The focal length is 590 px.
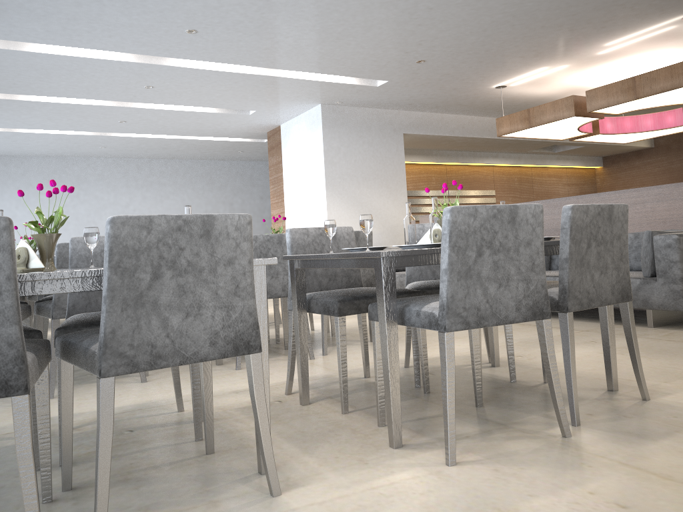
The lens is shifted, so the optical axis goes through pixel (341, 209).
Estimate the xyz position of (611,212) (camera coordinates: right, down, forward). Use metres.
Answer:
(1.01, 0.01, 2.21)

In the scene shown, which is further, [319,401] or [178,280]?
[319,401]

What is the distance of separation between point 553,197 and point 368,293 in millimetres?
9667

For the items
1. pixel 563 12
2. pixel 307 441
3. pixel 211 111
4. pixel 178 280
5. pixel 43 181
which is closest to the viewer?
pixel 178 280

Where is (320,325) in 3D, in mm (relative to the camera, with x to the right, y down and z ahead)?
(-181, 999, 5071)

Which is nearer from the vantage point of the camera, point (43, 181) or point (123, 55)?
point (123, 55)

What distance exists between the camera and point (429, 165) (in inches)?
390

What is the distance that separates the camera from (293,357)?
2.69m

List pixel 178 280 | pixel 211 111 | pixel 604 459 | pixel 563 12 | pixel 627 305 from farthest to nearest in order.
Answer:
pixel 211 111 → pixel 563 12 → pixel 627 305 → pixel 604 459 → pixel 178 280

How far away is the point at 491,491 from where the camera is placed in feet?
5.03

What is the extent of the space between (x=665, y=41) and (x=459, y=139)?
341 centimetres

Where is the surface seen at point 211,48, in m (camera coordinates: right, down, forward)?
(-1.16, -1.44, 5.27)

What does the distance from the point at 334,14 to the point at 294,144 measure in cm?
365

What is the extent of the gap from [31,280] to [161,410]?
1.29 metres

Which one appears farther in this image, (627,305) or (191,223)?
(627,305)

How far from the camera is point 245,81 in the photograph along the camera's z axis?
20.8 feet

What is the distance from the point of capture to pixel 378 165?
7.85 meters

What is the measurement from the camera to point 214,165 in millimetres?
11434

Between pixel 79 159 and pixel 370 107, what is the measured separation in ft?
18.2

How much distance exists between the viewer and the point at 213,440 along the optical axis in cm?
195

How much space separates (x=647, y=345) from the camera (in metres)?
3.35

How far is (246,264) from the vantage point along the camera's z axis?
1.58 metres

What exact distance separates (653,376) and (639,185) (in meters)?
9.56
